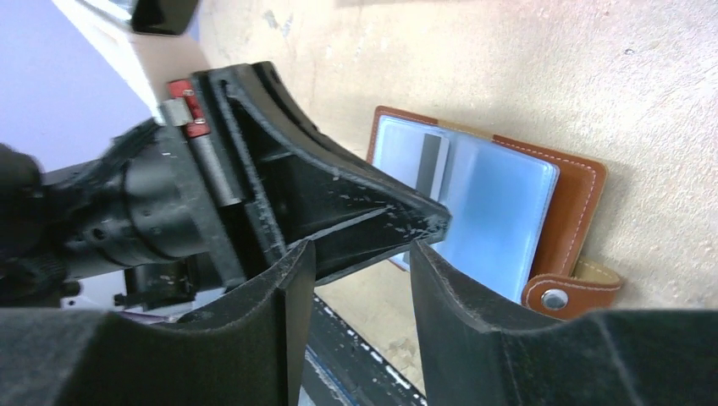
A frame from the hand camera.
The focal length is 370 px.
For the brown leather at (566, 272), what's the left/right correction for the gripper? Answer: 8.7 cm to the right
